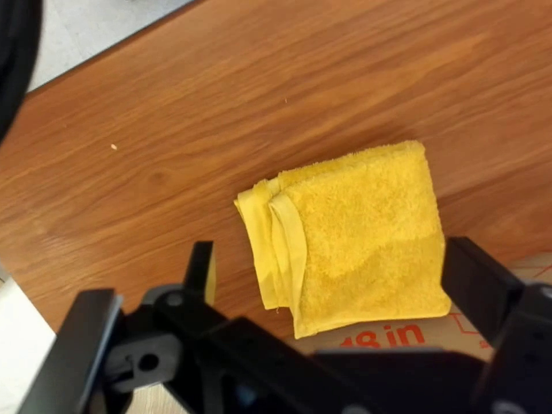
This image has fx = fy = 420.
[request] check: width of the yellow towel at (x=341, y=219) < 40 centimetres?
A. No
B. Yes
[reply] B.
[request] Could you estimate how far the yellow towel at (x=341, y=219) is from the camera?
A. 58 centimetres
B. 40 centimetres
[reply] B.
